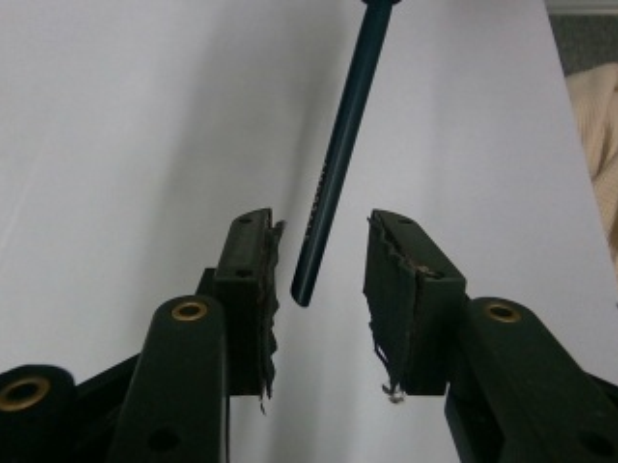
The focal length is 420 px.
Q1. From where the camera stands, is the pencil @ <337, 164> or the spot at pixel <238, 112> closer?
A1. the pencil @ <337, 164>

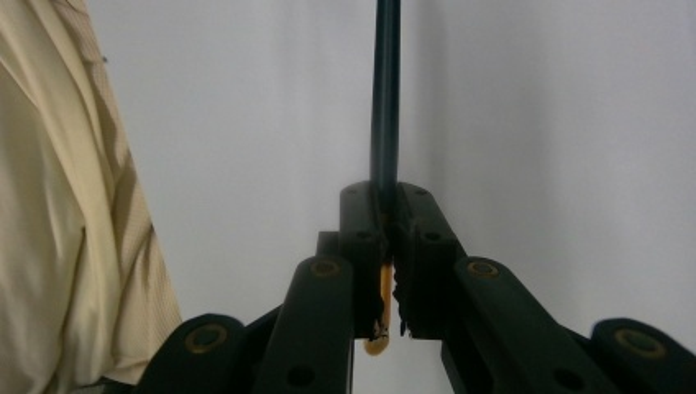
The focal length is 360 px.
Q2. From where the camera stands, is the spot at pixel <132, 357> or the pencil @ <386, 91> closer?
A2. the pencil @ <386, 91>

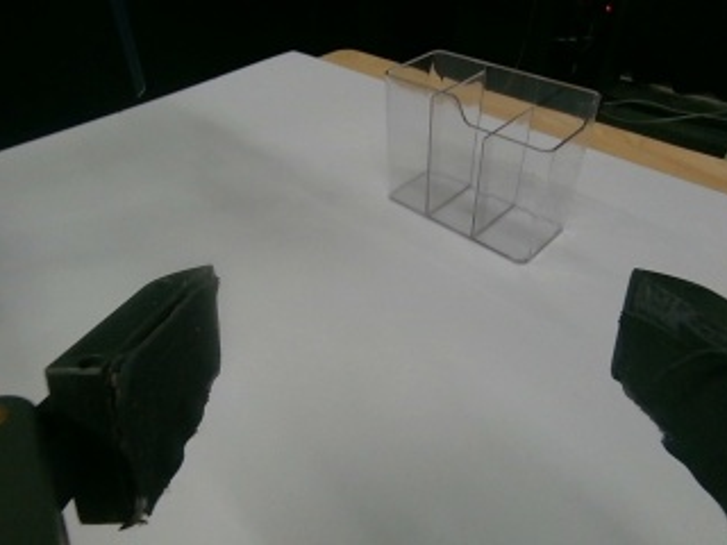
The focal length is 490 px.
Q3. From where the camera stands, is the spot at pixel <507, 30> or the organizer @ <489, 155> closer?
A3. the organizer @ <489, 155>

